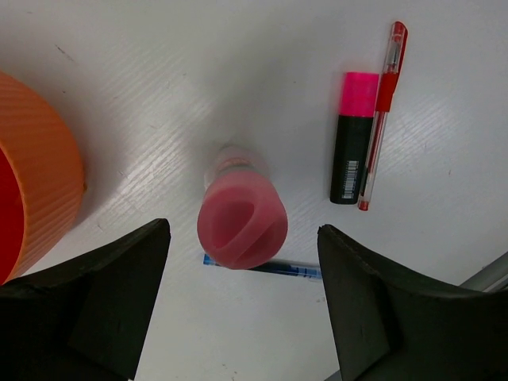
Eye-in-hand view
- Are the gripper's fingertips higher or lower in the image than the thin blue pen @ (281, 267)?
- higher
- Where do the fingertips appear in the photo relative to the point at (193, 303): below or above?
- above
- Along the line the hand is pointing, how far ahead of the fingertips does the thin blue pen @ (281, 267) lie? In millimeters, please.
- about 45 mm
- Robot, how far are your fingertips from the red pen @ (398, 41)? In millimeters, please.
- about 196 mm
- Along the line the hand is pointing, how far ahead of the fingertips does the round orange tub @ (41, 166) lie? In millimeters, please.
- about 38 mm
